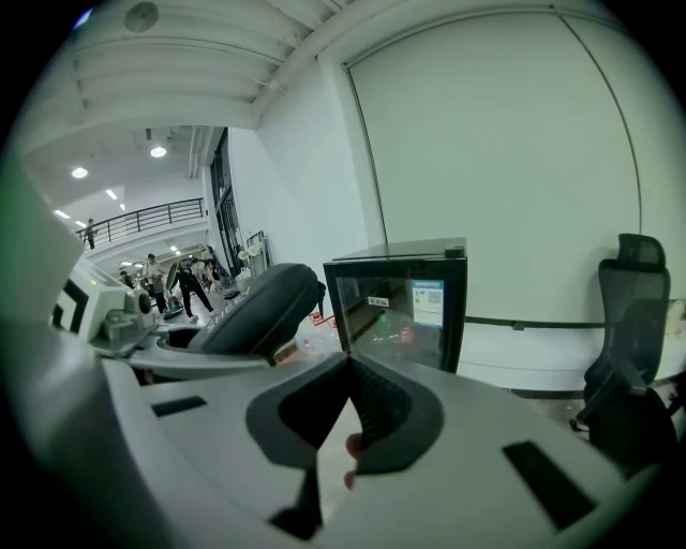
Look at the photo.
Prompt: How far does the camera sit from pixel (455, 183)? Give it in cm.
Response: I'd say 76.3cm.

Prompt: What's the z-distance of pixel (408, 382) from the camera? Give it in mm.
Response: The depth is 63mm.

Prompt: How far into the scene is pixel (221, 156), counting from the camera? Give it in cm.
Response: 344.6cm from the camera.

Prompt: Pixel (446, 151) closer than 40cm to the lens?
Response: no

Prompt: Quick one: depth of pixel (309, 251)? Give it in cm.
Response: Roughly 141.5cm.

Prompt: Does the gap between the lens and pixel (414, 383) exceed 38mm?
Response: yes

